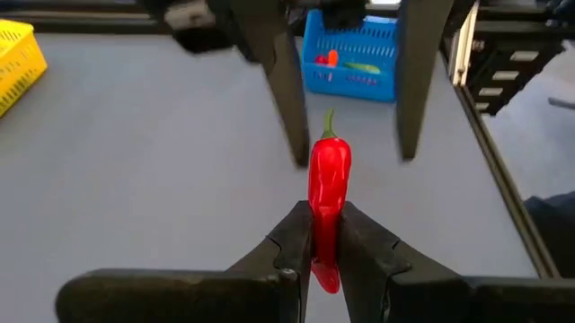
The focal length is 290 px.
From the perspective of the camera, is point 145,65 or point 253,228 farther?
point 145,65

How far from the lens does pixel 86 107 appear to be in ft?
1.202

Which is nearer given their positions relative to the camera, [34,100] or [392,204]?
[392,204]

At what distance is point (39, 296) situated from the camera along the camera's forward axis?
25.8 cm

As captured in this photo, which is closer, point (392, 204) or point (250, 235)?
point (250, 235)

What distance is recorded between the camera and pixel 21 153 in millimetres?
328

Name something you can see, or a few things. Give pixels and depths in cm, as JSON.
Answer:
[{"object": "red chili", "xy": [330, 175], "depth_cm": 9.5}]

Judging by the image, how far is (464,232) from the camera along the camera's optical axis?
311 mm

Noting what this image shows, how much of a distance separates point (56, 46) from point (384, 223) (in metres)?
0.512

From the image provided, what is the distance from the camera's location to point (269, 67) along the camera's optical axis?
0.115m

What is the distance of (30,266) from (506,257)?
0.469m

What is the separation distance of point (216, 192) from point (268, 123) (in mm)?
111

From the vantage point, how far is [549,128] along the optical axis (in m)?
1.427

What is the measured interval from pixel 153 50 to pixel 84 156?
0.614 feet

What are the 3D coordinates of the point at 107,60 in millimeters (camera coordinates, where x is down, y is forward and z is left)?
(-148, 410, 260)

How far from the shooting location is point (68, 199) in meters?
0.304

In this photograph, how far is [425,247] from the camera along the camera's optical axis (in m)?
0.301

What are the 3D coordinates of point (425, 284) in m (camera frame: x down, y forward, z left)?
(0.018, 0.042, -0.020)
